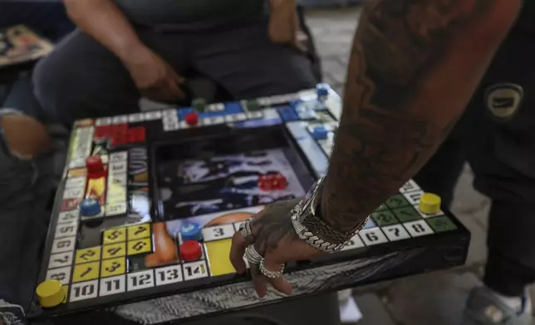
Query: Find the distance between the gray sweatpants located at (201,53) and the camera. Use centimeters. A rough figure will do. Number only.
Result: 178
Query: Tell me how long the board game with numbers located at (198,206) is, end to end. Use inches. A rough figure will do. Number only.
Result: 23
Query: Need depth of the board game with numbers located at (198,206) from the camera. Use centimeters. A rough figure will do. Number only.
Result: 134
